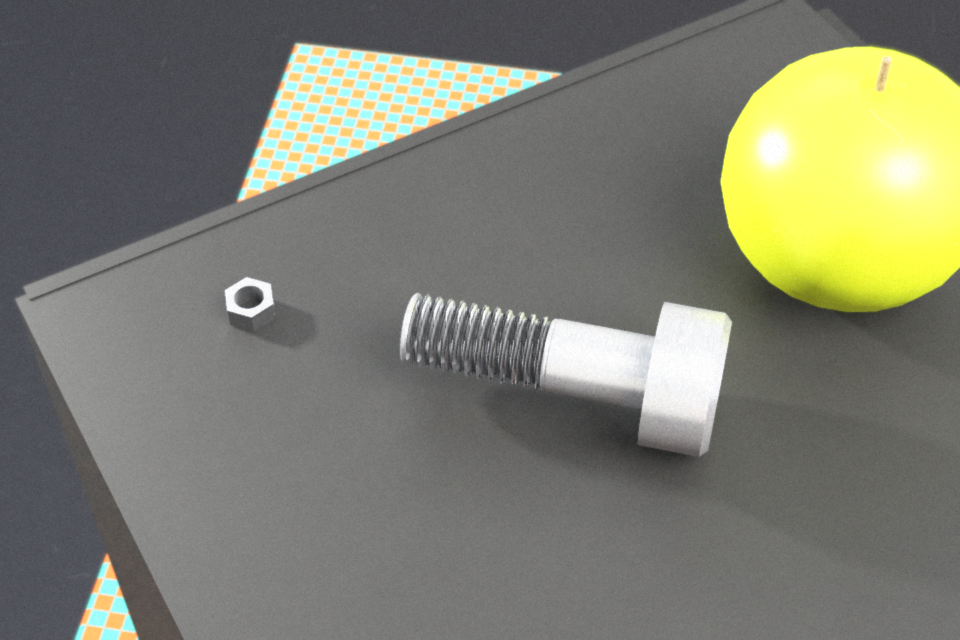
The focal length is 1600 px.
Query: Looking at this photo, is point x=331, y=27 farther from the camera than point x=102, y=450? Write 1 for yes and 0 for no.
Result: 1
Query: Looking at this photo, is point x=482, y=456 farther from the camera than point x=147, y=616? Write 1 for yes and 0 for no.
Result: 0
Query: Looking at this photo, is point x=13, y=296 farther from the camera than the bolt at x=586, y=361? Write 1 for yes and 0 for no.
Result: 1
